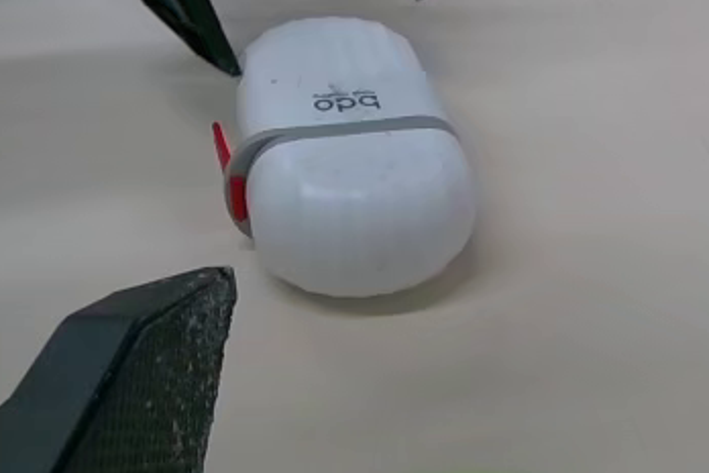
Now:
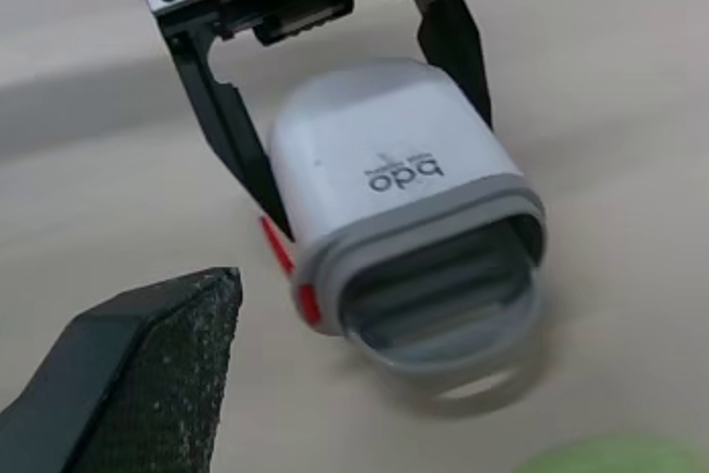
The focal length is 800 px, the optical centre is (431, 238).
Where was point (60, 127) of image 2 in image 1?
[25, 8]
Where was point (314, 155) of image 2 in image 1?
moved
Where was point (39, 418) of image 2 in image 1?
on the gripper
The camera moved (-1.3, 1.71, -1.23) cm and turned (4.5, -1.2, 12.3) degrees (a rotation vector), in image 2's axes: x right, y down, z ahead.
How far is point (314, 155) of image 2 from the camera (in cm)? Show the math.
In image 1: it moved, so can't triangulate
Depth ≈ 22.3 cm
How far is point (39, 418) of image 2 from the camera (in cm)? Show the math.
In image 1: it moves with the camera, so can't triangulate
Depth ≈ 6.3 cm
